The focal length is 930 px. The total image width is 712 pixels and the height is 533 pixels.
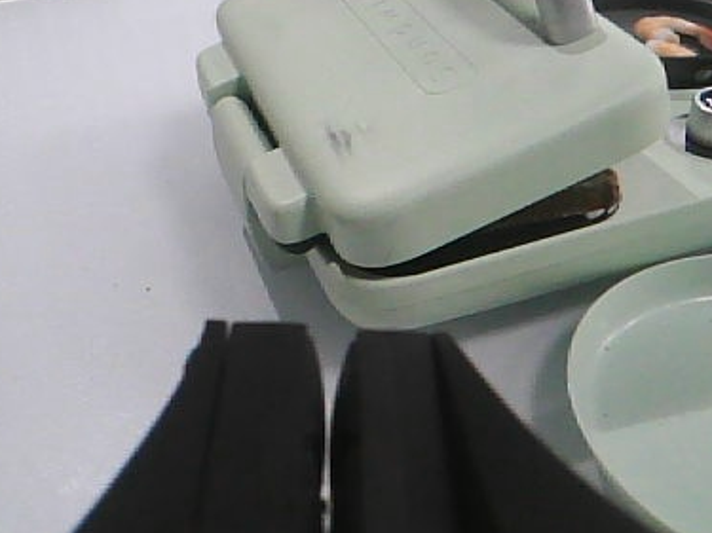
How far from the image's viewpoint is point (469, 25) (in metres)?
0.45

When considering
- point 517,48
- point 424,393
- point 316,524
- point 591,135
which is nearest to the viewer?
point 316,524

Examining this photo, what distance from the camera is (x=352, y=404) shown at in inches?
3.97

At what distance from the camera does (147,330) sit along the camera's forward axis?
1.564 feet

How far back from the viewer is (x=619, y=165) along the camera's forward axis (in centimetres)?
46.1

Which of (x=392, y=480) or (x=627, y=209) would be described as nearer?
(x=392, y=480)

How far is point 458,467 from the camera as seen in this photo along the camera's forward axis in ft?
0.29

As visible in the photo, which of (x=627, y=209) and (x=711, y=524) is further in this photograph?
(x=627, y=209)

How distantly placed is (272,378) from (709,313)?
0.39 metres

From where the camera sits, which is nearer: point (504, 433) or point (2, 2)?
point (504, 433)

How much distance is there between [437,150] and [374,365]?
29.7 cm

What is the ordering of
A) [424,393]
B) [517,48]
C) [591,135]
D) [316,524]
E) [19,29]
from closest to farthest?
[316,524]
[424,393]
[591,135]
[517,48]
[19,29]

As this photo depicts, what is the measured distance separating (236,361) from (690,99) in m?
0.46

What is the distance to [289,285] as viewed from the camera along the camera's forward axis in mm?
497

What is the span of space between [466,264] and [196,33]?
0.43 meters

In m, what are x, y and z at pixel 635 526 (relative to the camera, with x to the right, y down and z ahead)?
(0.022, 0.020, 0.076)

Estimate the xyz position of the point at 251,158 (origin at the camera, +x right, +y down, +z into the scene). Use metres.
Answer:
(-0.051, -0.053, 0.453)

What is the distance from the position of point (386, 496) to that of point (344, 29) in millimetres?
425

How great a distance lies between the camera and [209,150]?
23.96 inches

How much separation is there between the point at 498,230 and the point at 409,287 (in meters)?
0.05

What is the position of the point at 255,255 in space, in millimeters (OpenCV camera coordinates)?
(-56, -6, 519)

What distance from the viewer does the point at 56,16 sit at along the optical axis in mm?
804

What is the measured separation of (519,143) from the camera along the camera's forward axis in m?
0.39
